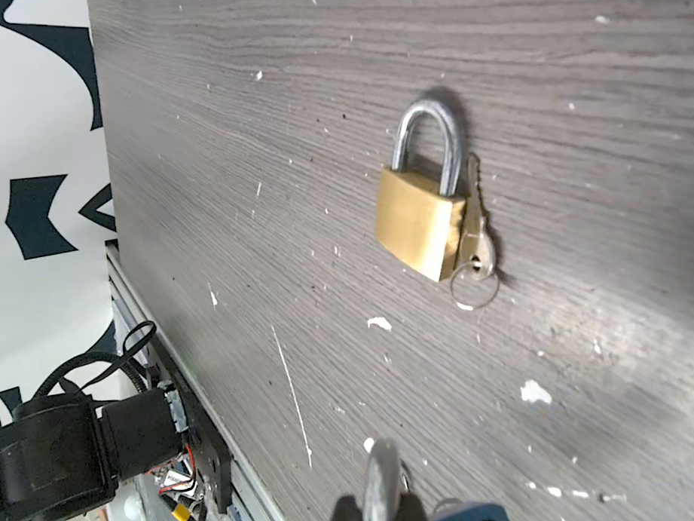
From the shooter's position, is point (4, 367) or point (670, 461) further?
point (4, 367)

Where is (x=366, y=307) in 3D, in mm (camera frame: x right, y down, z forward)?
(9, 18, 218)

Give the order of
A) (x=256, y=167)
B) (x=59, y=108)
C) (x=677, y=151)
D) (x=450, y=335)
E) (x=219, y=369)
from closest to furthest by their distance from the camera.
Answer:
(x=677, y=151)
(x=450, y=335)
(x=256, y=167)
(x=219, y=369)
(x=59, y=108)

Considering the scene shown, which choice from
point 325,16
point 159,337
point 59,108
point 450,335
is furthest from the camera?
point 59,108

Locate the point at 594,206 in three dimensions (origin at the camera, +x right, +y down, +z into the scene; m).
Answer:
(0.063, -0.013, 0.123)

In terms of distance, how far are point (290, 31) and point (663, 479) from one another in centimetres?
20.8

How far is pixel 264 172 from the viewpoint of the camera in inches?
10.83

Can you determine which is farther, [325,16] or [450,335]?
[325,16]

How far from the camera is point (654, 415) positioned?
122 millimetres

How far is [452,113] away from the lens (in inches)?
5.96

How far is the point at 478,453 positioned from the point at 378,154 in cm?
10.7

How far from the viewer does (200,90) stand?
0.33 metres

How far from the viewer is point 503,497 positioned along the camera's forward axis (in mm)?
172

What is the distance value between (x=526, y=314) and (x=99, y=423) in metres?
0.40

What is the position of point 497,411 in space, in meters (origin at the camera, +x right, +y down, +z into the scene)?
(0.050, 0.046, 0.166)

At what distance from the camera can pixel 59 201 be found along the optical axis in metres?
0.67

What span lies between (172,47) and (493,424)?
316mm

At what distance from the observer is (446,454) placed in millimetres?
193

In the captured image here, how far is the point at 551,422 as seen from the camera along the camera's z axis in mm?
149

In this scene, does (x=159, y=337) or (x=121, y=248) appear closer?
(x=159, y=337)

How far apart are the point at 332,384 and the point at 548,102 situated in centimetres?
17.1

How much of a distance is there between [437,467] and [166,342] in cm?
39.5

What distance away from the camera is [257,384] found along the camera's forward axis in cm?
34.3
